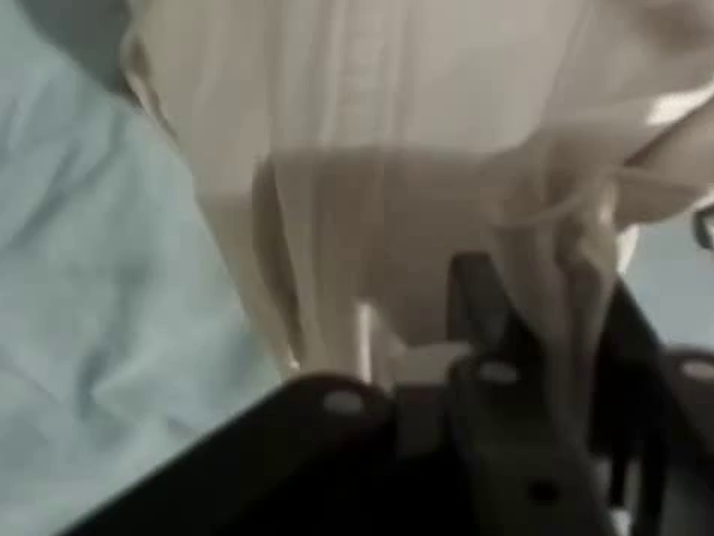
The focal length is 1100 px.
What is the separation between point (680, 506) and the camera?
4.79 inches

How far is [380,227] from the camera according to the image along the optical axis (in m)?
0.17

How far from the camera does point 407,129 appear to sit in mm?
170

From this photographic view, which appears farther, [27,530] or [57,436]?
[27,530]

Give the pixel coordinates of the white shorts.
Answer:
(456,14)

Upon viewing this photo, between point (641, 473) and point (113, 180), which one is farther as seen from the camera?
point (113, 180)

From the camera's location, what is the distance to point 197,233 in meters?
0.52

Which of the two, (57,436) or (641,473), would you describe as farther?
(57,436)

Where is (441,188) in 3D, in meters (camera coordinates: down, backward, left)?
(-0.012, -0.170, -0.013)

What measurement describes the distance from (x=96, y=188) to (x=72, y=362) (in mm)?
115

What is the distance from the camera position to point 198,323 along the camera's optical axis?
1.838 ft

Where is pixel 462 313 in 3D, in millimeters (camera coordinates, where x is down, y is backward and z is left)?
(6, -155, -15)

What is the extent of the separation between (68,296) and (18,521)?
0.18 meters

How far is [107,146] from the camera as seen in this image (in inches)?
18.92

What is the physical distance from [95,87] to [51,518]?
29.7 centimetres

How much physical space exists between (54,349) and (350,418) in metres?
0.47

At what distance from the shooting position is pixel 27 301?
0.54m

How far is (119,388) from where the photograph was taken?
1.912 feet
